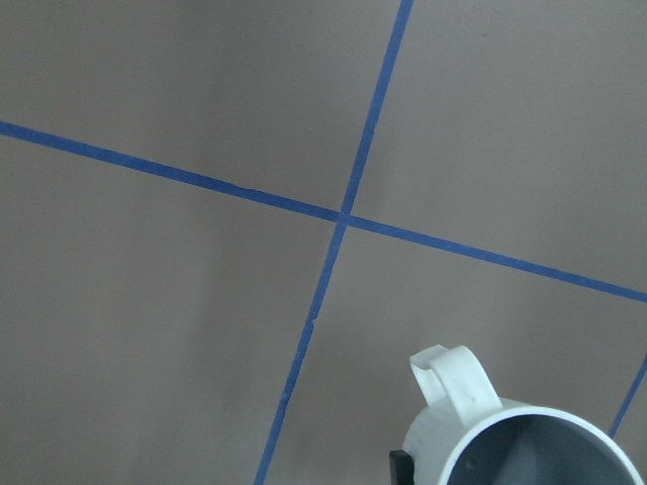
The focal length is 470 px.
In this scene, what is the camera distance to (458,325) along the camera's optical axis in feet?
1.578

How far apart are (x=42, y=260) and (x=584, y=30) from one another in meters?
0.517

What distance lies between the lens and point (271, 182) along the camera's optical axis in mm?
411

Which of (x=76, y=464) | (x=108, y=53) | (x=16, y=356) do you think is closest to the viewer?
(x=108, y=53)

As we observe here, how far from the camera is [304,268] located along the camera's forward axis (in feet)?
1.433

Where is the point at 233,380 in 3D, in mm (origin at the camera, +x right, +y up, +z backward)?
(-88, -130, -453)

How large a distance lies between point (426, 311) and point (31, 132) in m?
0.380

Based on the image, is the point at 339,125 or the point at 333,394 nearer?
the point at 339,125

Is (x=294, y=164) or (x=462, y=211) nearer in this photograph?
(x=294, y=164)

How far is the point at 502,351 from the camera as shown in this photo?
0.499 m

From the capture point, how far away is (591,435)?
205mm

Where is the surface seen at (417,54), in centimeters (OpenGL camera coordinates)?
(8.0, 16.5, -40.5)

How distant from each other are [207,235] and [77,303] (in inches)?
5.01

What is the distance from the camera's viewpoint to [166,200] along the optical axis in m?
0.400

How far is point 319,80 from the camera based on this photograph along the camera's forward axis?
1.300 ft

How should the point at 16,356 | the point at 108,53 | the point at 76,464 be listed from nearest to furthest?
the point at 108,53 → the point at 16,356 → the point at 76,464

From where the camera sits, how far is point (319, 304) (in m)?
0.449

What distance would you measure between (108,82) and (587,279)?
1.614 ft

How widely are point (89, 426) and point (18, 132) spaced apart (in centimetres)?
26.9

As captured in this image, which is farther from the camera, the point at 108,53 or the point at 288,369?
the point at 288,369

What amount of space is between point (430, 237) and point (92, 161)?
0.998 feet

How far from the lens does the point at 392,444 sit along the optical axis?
50.4 centimetres

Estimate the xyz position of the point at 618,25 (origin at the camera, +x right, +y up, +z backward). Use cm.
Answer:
(27.0, 20.2, -42.8)
